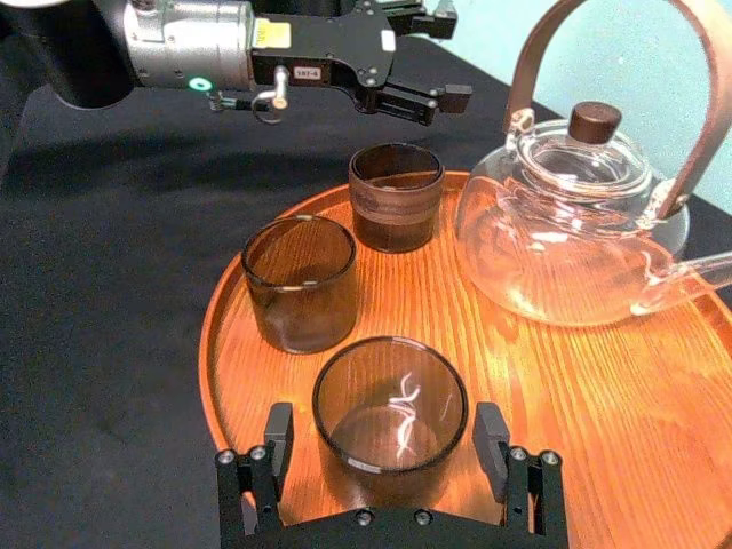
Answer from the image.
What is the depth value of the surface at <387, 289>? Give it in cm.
32.2
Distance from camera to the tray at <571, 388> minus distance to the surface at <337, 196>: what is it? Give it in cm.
-13.2
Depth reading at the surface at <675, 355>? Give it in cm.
27.7
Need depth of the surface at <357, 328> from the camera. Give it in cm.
29.6
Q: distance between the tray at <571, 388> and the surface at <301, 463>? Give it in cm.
15.9
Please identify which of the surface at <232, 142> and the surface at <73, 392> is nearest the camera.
surface at <73, 392>
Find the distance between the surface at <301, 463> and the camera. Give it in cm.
22.9
